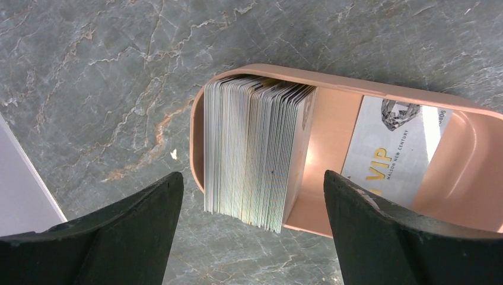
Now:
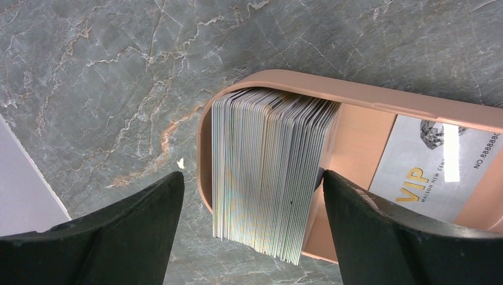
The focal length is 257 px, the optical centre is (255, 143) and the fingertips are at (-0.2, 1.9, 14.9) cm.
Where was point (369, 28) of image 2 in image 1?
[335, 29]
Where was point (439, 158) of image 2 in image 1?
[399, 139]
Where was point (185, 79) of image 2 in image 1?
[179, 75]
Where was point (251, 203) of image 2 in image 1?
[238, 176]
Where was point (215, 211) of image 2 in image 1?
[206, 188]
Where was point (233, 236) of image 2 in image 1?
[222, 208]
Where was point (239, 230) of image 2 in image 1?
[228, 202]
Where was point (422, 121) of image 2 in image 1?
[381, 105]
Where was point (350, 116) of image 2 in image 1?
[323, 102]
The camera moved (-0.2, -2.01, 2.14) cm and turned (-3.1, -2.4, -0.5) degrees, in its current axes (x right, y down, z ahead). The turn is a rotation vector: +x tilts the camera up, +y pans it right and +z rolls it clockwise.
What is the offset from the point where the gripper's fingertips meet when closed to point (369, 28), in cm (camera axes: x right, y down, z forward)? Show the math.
Match in image 1: (335, 29)
Lens distortion: small
Without the rotation = (335, 29) rotated by (3.1, 2.4, 0.5) degrees = (350, 11)
Parallax in x = 350 - 369 = -19 px
Pixels from centre = 350 - 255 = 95 px
Depth = (focal length × move right - pixels from centre × move ahead) / parallax = (257 × (-0.2) - 95 × 2.14) / (-19) = (-51.4 - 203.3) / (-19) = -254.7 / (-19) = 13.4 cm
Right of the camera = (x - centre x) × depth / focal length = (369 - 255) × 13.4 / 257 = 5.9 cm
Down from the camera = (y - centre y) × depth / focal length = (28 - 143) × 13.4 / 257 = -6.0 cm
Offset = (right, down, depth) - fingertips = (5.9, -6.0, 13.4) - (-0.2, 1.9, 14.9) = (6.1, -7.9, -1.5) cm
Would the fingertips close on that exact spot? no
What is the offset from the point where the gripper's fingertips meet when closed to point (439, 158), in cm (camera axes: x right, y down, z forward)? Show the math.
Match in image 1: (399, 139)
Lens distortion: small
Without the rotation = (399, 139) rotated by (3.1, 2.4, 0.5) degrees = (414, 126)
Parallax in y = 126 - 158 = -32 px
Pixels from centre = 126 - 143 = -17 px
Depth = (focal length × move down - pixels from centre × move ahead) / parallax = (257 × (-2.01) - (-17) × 2.14) / (-32) = (-516.57 - (-36.38)) / (-32) = -480.19 / (-32) = 15.0 cm
Right of the camera ≈ 10.9 cm
Down from the camera ≈ 0.9 cm
Offset = (right, down, depth) - fingertips = (10.9, 0.9, 15.0) - (-0.2, 1.9, 14.9) = (11.1, -1.0, 0.1) cm
Would the fingertips close on that exact spot? no
